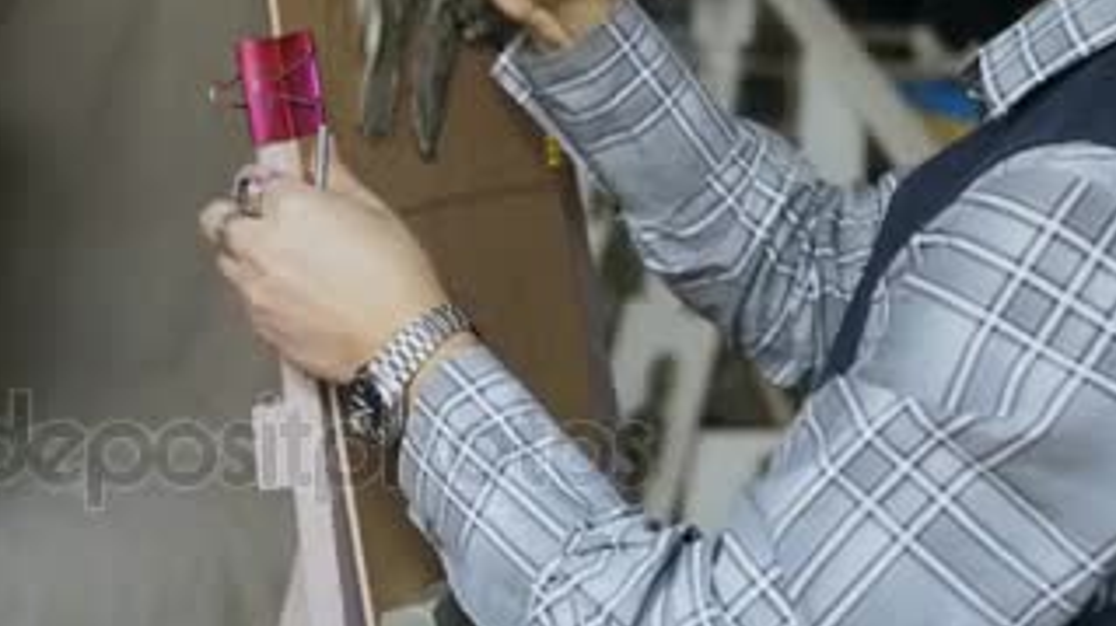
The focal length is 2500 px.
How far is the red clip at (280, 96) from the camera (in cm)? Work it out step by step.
Endpoints: (272, 34), (290, 142)
Real span ≈ 5.2 cm
Apparent span = √((290 - 272)² + (142 - 34)²) = 109 px
Depth = focal length · real span / apparent span = 2500 · 5.2 / 109 = 119.3 cm
